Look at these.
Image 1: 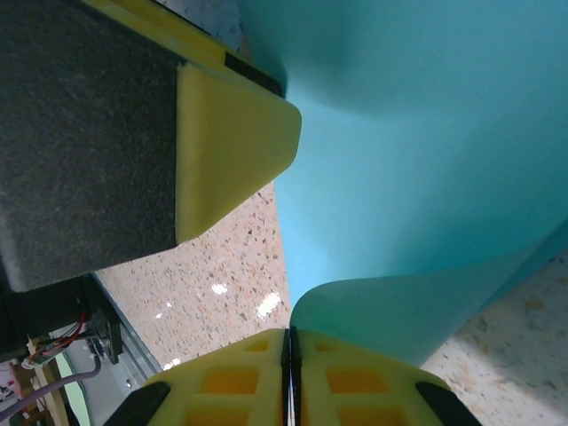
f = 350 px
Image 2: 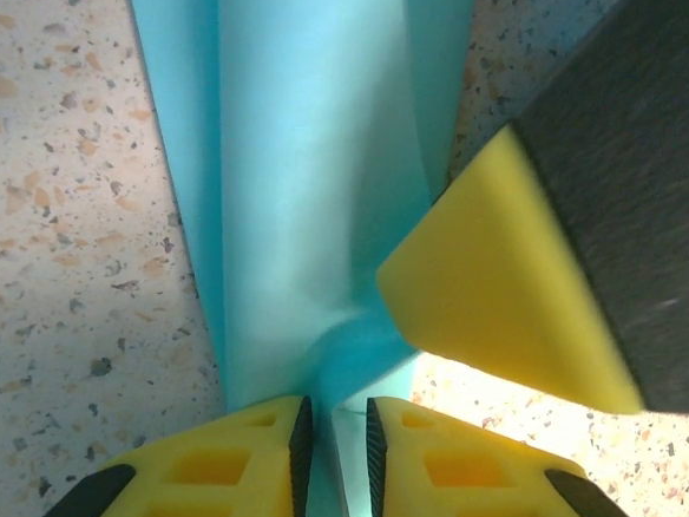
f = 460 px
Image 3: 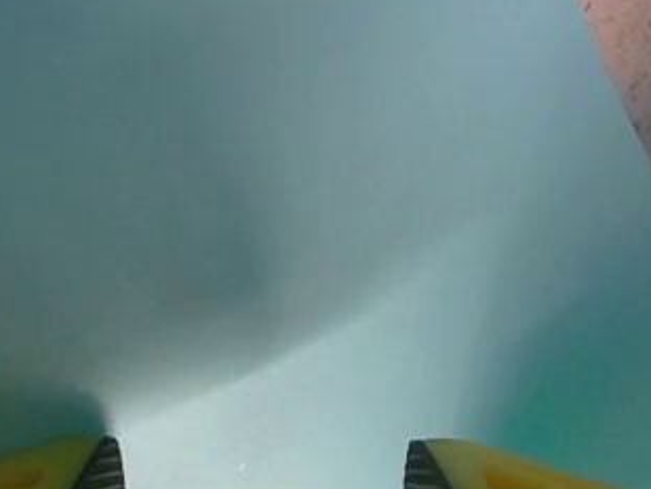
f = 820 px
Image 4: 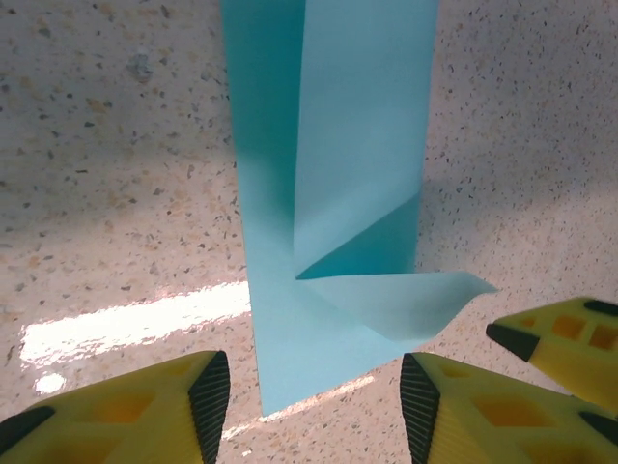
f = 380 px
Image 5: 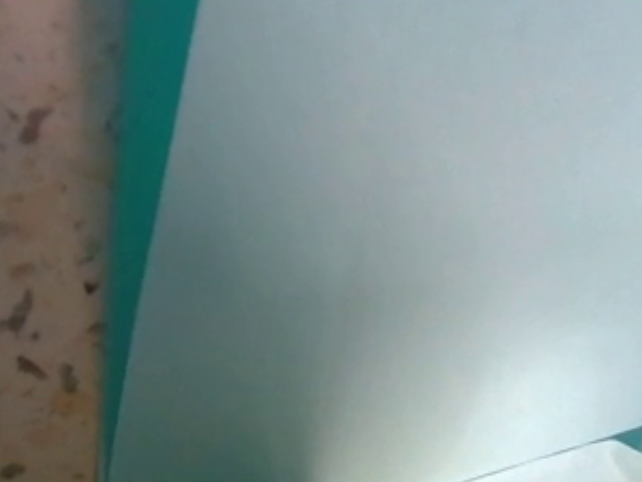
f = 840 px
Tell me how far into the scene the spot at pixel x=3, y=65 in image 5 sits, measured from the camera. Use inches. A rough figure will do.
2 in
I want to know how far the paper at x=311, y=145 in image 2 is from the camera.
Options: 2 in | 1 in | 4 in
4 in
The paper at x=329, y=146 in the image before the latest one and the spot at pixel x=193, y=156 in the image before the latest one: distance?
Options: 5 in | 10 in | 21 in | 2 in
2 in
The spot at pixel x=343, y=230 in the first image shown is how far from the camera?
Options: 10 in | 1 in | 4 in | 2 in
4 in
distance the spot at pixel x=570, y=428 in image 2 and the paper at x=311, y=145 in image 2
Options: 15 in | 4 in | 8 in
4 in
